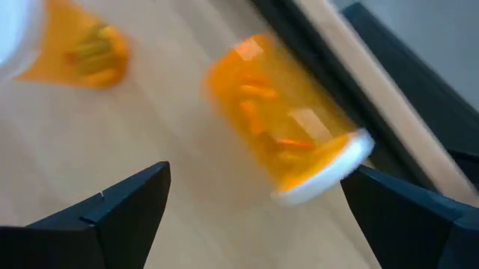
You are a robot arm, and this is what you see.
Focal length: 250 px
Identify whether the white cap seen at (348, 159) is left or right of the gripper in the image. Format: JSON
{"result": "right"}
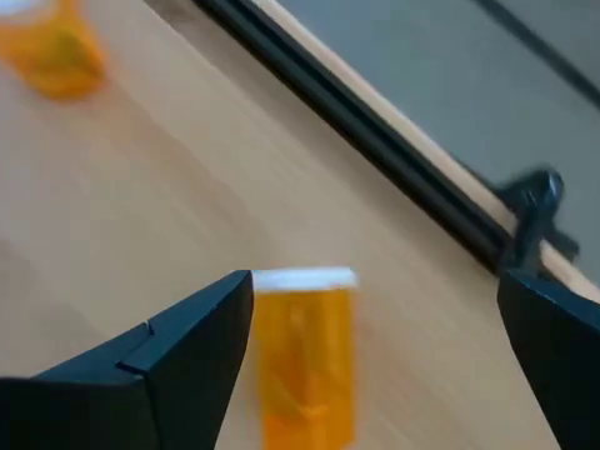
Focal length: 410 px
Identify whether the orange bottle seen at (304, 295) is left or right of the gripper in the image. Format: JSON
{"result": "left"}
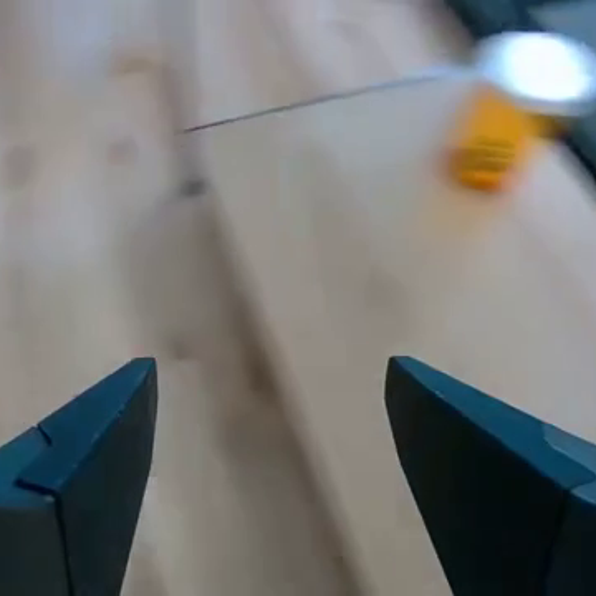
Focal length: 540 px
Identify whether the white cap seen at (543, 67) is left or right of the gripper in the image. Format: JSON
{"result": "right"}
